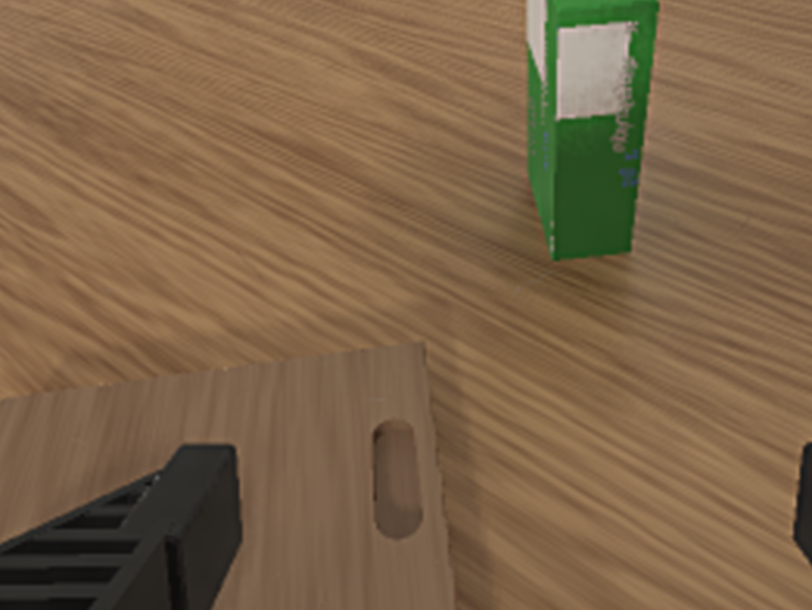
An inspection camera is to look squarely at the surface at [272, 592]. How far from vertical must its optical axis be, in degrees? 0°.
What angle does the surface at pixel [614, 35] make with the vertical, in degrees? 0°.
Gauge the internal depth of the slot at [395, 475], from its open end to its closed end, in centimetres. 0.4 cm.
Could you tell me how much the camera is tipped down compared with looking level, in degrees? 45°.
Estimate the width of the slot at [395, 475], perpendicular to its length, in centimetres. 1.1 cm.
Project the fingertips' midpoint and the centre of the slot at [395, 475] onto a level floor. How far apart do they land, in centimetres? 4.4 cm.
